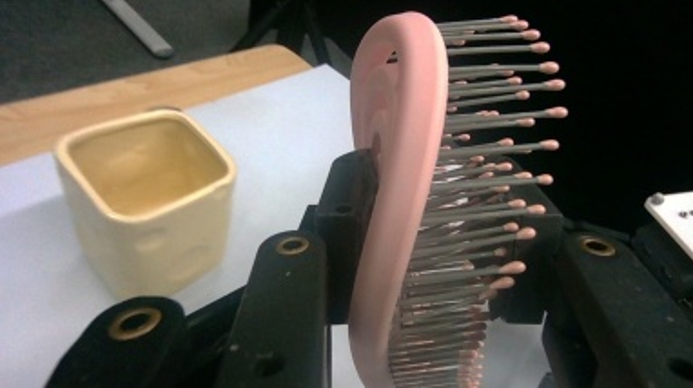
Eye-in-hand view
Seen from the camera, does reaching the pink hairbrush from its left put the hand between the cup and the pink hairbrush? yes
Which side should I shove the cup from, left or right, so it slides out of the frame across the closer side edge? right
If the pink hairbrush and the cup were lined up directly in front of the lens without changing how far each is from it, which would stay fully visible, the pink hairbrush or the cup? the pink hairbrush
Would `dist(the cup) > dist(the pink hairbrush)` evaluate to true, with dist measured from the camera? yes
